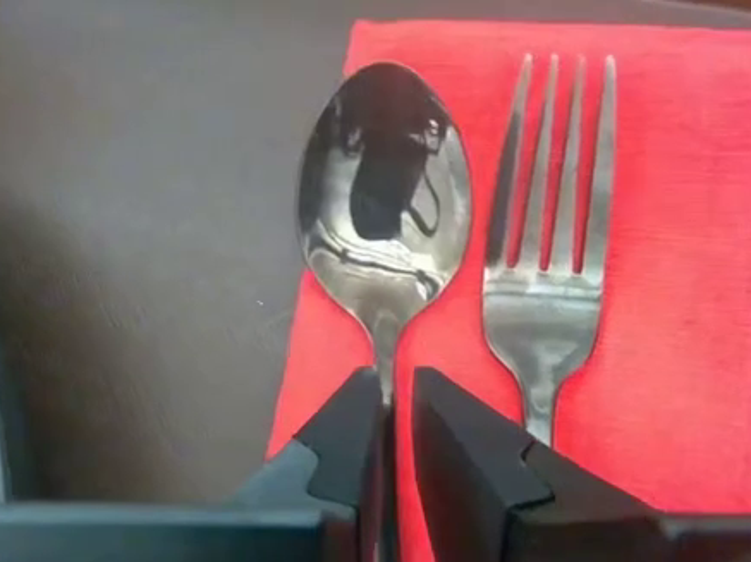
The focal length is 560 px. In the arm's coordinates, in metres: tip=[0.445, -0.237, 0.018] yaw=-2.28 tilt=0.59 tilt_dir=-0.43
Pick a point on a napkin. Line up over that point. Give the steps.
Napkin: at (726, 258)
Where the gripper would land: (402, 404)
Gap right in the image ≈ 0.066 m
Gap up in the image ≈ 0.029 m
Image right, in the arm's axes = (cos(yaw), sin(yaw)) = (cos(-2.28), sin(-2.28)) = (-0.651, -0.759)
Image up, in the arm's axes = (-sin(yaw), cos(yaw)) = (0.759, -0.651)
Move = gap right × image right + gap up × image up = 0.066 × (-0.651, -0.759) + 0.029 × (0.759, -0.651) = (-0.021, -0.069) m
New position = tip + move = (0.445, -0.237) + (-0.021, -0.069) = (0.424, -0.306) m
Length of the move = √((-0.021)² + (-0.069)²) = 0.072 m
Already lined up (within 0.02 m)? 0.072 ≥ 0.02, so no
